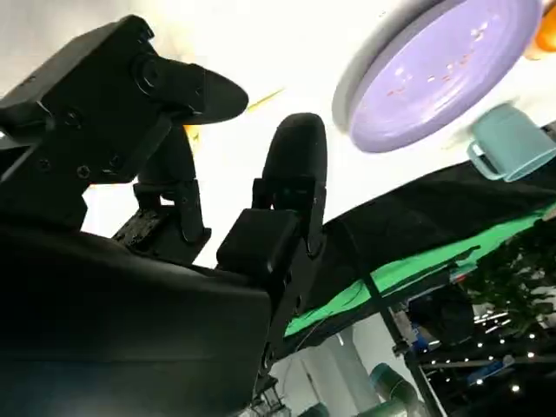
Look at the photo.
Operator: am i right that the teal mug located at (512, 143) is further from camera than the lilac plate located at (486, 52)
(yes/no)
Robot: yes
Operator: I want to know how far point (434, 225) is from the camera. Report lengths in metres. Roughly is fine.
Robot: 0.89 m
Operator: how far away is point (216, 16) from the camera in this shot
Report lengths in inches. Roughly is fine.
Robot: 8 in
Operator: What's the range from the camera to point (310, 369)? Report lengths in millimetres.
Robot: 1611 mm
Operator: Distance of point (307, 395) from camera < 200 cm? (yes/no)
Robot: yes
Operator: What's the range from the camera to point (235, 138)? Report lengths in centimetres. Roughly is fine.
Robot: 31 cm
